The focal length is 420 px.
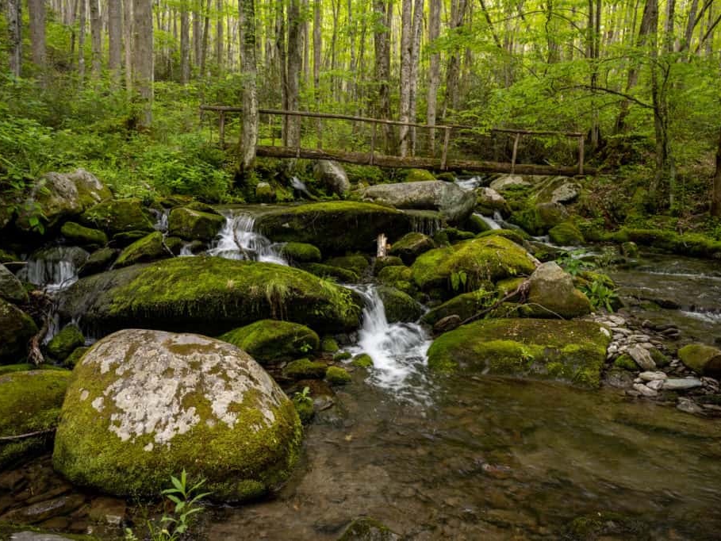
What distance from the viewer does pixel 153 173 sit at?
9948 millimetres

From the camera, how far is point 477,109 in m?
16.9

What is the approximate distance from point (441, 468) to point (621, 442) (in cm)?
175

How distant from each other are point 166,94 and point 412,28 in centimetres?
1129

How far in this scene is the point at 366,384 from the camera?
5.11 meters

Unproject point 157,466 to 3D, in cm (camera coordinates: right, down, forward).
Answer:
(-141, 136, 298)

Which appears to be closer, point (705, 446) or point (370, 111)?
point (705, 446)

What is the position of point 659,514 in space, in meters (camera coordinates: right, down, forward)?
(2.08, 1.70, 2.89)

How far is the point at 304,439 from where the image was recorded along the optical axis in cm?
383

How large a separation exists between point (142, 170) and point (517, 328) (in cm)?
902

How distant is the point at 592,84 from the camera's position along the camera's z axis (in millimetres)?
12785

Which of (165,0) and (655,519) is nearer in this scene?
(655,519)

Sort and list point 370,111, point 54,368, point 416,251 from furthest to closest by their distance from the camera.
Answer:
point 370,111 > point 416,251 > point 54,368

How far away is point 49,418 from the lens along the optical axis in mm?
3509

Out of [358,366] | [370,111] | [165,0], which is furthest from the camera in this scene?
[370,111]

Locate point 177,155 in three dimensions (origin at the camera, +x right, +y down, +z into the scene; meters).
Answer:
(-4.66, -2.92, 10.90)

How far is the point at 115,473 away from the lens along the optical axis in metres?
2.97

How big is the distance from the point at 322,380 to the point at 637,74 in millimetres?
17669

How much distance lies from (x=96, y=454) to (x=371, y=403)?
8.41 ft

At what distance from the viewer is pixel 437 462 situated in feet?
11.7

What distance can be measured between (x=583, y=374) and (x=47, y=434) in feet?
17.7

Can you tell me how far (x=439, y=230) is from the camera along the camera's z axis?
10324 millimetres

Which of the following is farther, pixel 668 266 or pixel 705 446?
pixel 668 266
